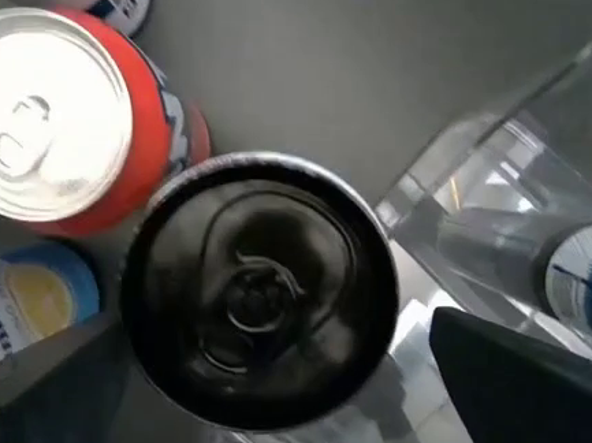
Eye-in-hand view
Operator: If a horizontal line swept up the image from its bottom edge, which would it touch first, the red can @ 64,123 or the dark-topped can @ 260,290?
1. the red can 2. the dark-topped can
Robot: 2
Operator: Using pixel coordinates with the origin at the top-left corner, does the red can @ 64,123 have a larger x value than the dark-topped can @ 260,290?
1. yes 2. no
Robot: 2
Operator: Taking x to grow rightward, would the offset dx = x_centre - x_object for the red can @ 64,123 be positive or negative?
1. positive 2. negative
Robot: 1
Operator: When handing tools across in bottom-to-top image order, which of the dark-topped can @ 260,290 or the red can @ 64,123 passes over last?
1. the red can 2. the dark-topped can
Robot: 1
